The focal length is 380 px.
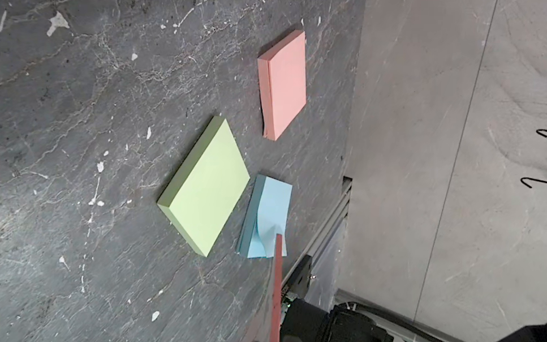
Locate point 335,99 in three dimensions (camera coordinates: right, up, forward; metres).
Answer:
(0.091, 0.099, 0.553)

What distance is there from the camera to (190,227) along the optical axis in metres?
0.28

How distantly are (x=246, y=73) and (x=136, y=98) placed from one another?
0.391 ft

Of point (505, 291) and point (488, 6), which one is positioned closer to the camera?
point (488, 6)

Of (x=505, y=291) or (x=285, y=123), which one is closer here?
(x=285, y=123)

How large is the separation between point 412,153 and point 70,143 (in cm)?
62.0

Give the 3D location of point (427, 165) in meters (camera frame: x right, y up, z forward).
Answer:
(0.278, 0.012, 0.688)

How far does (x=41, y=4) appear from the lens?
6.08 inches

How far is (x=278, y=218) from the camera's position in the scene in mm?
422

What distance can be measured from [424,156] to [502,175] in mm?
124

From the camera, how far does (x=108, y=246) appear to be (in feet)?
0.74

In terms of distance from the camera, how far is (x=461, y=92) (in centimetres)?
61.4

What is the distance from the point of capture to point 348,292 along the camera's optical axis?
35.38 inches

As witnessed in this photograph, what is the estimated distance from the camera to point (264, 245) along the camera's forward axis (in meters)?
0.39

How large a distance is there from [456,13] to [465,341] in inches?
23.72

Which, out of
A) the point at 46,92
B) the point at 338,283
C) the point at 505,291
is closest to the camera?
the point at 46,92

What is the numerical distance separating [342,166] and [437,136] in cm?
17.0

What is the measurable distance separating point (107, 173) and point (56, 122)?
1.66 inches

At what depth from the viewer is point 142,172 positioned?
23.5 centimetres

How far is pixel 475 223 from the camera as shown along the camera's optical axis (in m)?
0.69

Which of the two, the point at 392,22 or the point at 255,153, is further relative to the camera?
the point at 392,22

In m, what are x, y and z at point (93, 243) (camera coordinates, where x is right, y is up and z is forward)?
(-0.101, -0.037, 0.214)

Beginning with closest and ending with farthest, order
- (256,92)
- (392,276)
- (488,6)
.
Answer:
(256,92) < (488,6) < (392,276)
